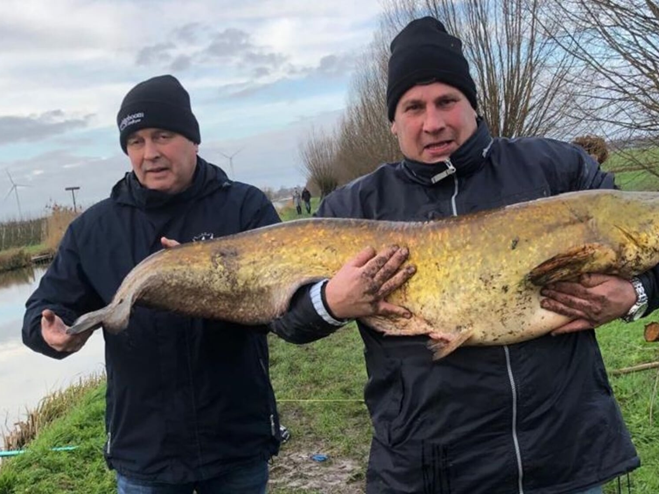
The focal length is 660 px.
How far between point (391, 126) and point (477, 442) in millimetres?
1312

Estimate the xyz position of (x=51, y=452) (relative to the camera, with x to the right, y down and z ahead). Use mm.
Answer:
(-2744, 2038, 6745)

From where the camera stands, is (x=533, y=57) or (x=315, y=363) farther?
(x=533, y=57)

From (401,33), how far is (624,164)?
33.4ft

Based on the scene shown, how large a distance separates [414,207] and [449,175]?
0.20 metres

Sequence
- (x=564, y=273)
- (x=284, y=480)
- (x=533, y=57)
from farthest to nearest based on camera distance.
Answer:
(x=533, y=57) > (x=284, y=480) > (x=564, y=273)

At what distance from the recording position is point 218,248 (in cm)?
292

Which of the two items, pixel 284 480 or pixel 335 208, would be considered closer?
pixel 335 208

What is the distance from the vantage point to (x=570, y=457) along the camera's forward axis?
2242 mm

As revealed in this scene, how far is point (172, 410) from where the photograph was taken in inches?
116

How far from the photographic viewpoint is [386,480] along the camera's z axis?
2408 millimetres

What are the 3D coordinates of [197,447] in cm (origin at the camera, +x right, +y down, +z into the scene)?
(-57, 87, 292)

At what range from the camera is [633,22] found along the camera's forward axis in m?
10.5

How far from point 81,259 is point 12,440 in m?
7.37

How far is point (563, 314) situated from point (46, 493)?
521 centimetres

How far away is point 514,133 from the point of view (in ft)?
69.0

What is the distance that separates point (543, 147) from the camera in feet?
8.40

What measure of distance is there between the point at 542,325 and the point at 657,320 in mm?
6966

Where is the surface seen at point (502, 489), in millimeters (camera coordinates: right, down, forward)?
(596, 836, 2258)

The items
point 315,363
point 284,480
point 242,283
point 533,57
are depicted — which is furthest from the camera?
point 533,57

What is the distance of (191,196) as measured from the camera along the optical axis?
3.12m

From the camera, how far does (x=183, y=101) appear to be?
321 centimetres
